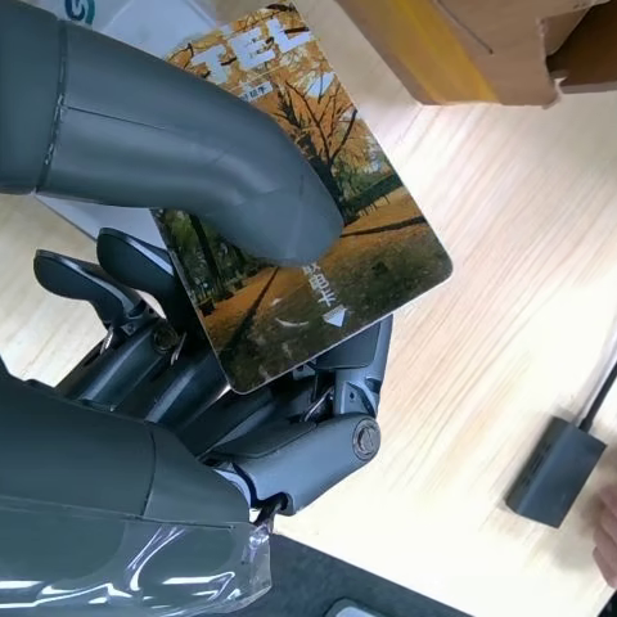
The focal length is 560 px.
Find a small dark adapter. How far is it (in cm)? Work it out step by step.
Position in the image: (546, 487)
Edges: (528, 518), (581, 430)
Span in the image = √((581 - 528)² + (518 - 430)²) = 103 px
True span ≈ 6.9 cm
Depth = focal length × true span / span in the image = 560 × 6.9 / 103 = 37.5 cm
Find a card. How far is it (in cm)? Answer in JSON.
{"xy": [278, 314], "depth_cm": 12.7}
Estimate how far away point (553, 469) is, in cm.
36.7
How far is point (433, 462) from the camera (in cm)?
33.4
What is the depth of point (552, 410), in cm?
36.9
